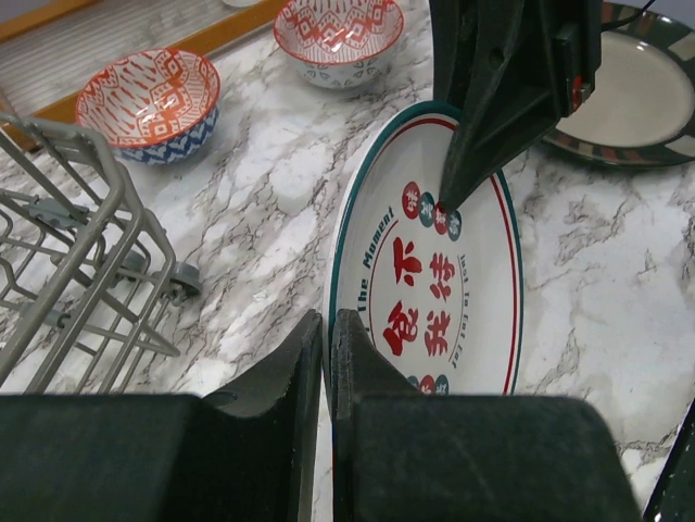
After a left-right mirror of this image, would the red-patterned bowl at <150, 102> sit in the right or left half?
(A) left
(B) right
(B) right

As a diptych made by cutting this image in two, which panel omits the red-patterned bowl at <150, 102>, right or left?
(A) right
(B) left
(A) right

